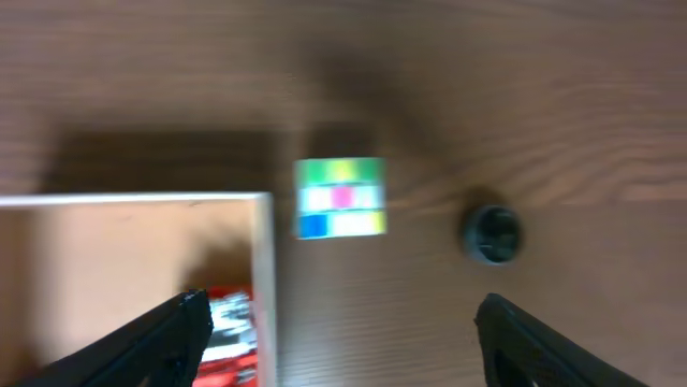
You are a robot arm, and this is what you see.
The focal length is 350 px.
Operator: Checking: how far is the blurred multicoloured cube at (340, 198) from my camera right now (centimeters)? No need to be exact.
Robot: Relative to the camera, the blurred multicoloured cube at (340, 198) sits at a depth of 25cm.
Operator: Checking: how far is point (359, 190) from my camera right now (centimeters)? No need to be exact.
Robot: Relative to the camera, point (359, 190) sits at a depth of 25cm.
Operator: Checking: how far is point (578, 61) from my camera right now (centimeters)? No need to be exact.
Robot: Relative to the camera, point (578, 61) sits at a depth of 35cm.
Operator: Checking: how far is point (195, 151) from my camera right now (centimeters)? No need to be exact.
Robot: Relative to the camera, point (195, 151) sits at a depth of 29cm.
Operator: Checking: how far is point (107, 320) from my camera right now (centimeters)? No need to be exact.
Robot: Relative to the camera, point (107, 320) sits at a depth of 27cm.
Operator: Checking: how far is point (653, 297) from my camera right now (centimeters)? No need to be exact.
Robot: Relative to the camera, point (653, 297) sits at a depth of 35cm.
